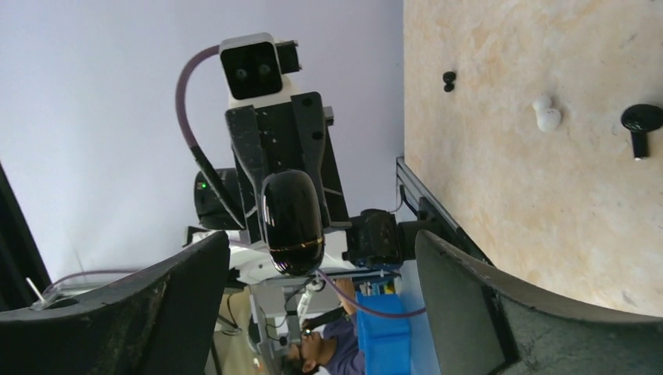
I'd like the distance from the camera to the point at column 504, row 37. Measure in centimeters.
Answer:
approximately 31.9 cm
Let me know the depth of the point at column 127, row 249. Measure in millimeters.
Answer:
approximately 873 mm
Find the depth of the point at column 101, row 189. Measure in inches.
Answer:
approximately 31.9 in
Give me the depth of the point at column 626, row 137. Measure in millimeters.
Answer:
approximately 201 mm
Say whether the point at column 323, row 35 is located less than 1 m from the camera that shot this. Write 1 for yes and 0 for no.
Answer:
1
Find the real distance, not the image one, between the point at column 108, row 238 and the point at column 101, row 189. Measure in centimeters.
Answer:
approximately 13.7 cm
